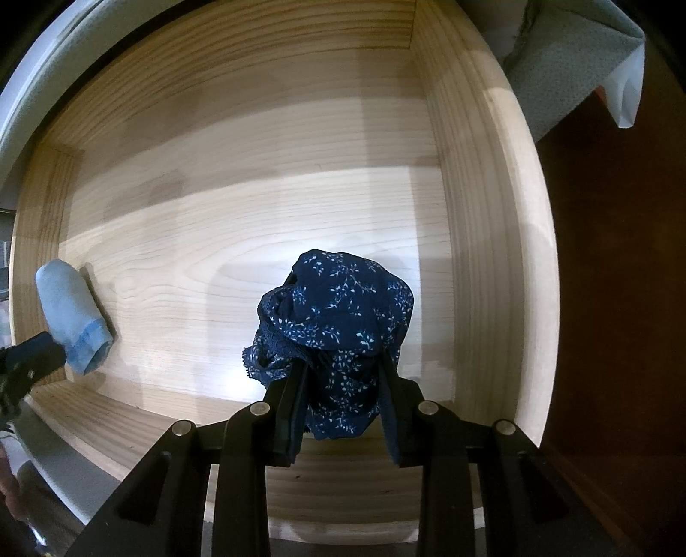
1. How far away does the navy floral underwear located at x=338, y=330 sit from the point where this was shot? Roughly is fine.
About 10 centimetres
2. How far away does the point at x=125, y=324 sit from the point where this was shot? Roughly is fine.
About 16 centimetres
3. How far away does the point at x=262, y=91 sit from the point where this was shot? Roughly is fine.
About 15 centimetres
4. How far away does the point at x=124, y=200 sit from the point where this was shot? Roughly is fine.
About 16 centimetres
5. How far away does the point at x=187, y=400 sit from the point where this was shot? Roughly is fine.
About 16 centimetres
6. How far away does the point at x=425, y=289 sit from the point where this was shot? Roughly is fine.
About 14 centimetres
